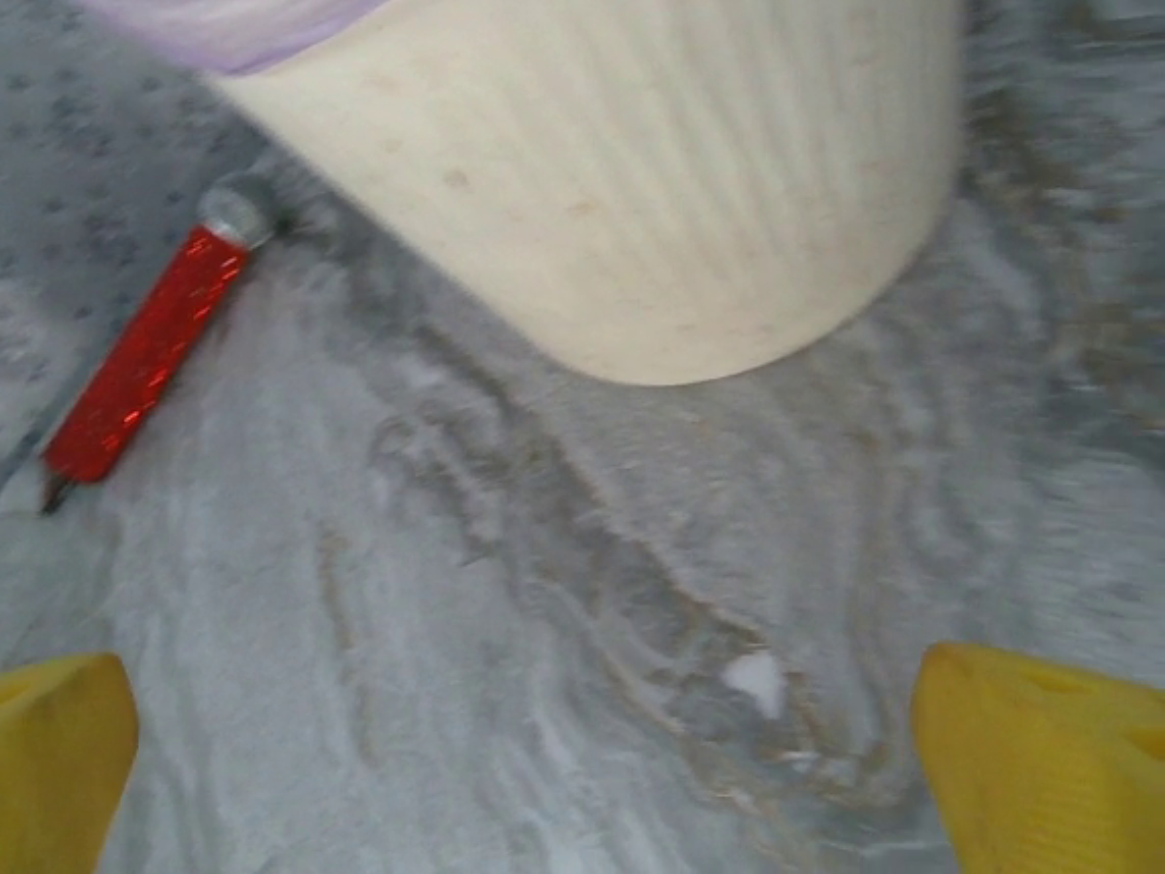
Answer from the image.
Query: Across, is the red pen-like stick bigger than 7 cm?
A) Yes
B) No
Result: B)
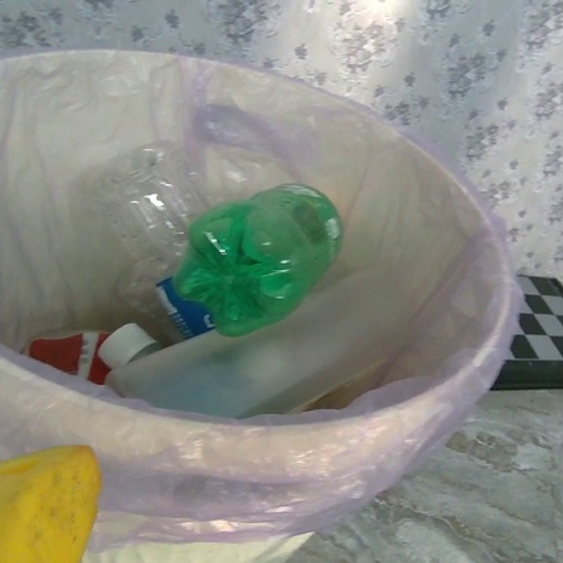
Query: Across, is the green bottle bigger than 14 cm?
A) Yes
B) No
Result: B)
